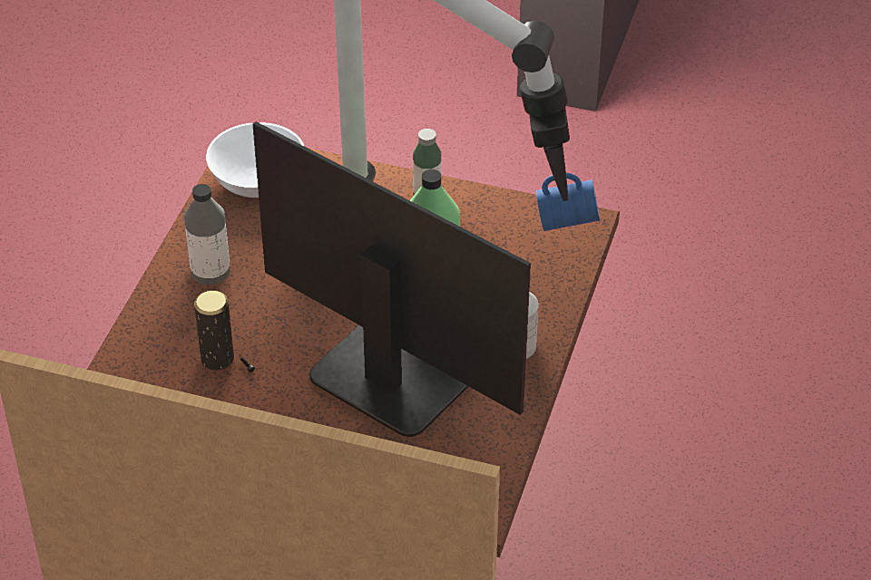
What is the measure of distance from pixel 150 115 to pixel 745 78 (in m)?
1.416

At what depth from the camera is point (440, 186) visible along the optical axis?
299.6 centimetres

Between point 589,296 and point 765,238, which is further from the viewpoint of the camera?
point 765,238

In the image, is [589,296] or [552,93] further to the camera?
[589,296]

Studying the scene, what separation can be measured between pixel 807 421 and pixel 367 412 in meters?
1.211

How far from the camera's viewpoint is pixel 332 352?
3.140m

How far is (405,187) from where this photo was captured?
11.276 ft

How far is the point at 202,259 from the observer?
322.3cm

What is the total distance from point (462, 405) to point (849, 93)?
1944 mm

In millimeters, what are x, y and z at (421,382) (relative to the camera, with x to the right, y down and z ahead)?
(-22, 147, 3092)

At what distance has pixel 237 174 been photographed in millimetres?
3453

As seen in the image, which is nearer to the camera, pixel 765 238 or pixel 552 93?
pixel 552 93

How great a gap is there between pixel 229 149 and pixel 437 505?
990mm

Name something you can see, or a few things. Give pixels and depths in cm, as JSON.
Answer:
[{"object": "mug", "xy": [570, 208], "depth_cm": 316.7}, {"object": "can", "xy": [214, 330], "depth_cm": 305.5}]

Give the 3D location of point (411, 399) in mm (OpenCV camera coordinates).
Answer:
(-38, 171, 3068)

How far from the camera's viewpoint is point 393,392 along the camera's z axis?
3077 mm

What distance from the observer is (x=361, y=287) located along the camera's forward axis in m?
3.008

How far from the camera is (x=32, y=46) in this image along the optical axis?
15.654 feet
